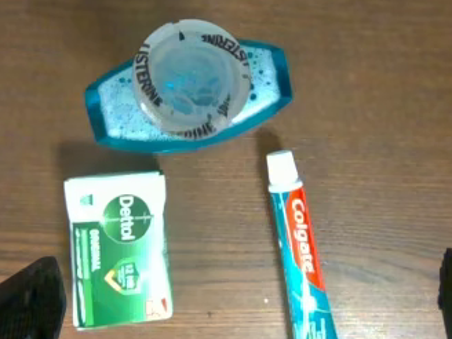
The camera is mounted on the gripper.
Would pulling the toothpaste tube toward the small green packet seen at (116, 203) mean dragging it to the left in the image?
yes

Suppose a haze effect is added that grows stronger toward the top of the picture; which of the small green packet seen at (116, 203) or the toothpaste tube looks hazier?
the small green packet

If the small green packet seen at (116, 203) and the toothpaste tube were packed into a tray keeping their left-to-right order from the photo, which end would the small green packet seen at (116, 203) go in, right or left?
left

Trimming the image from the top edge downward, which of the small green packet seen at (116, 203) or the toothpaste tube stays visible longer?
the toothpaste tube

